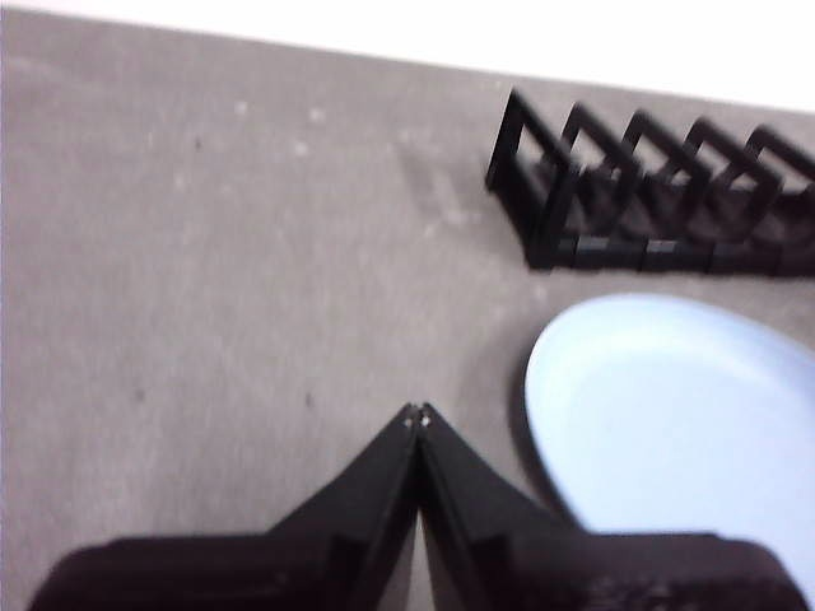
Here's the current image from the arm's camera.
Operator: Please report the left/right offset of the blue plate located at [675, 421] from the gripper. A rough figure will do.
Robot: For the blue plate located at [675, 421]: 13 centimeters to the right.
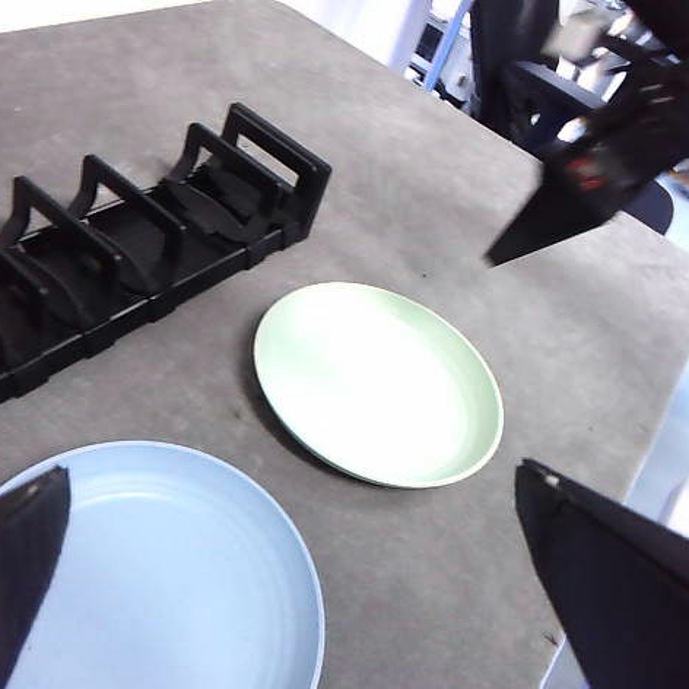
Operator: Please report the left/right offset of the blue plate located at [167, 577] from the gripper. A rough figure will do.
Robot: For the blue plate located at [167, 577]: 7 centimeters to the left.
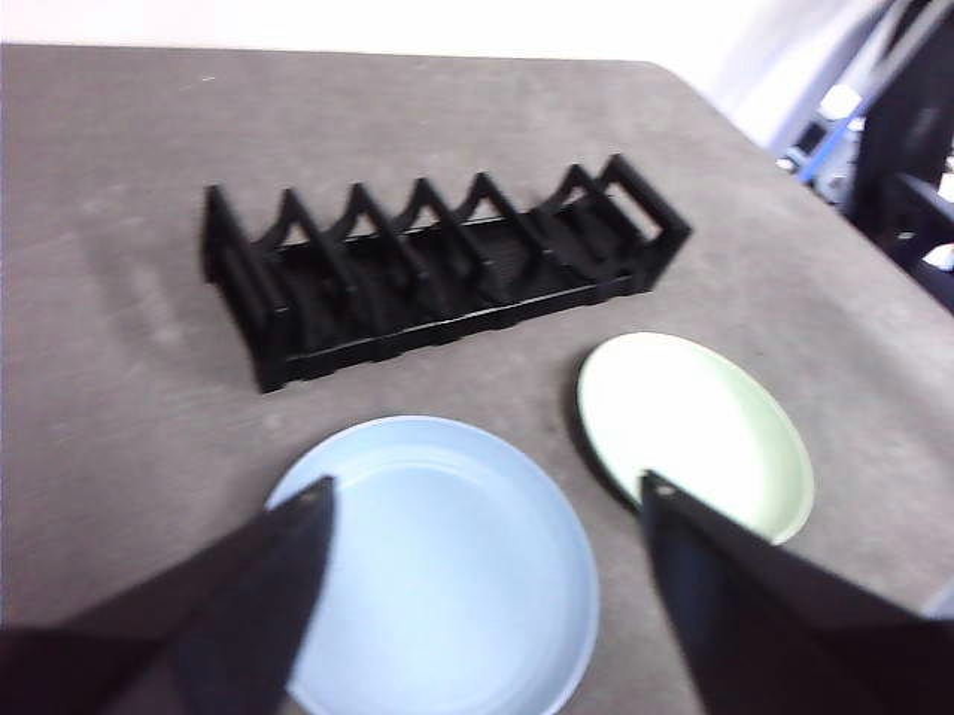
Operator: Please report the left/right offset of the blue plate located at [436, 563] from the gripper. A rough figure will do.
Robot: For the blue plate located at [436, 563]: 3 centimeters to the left.
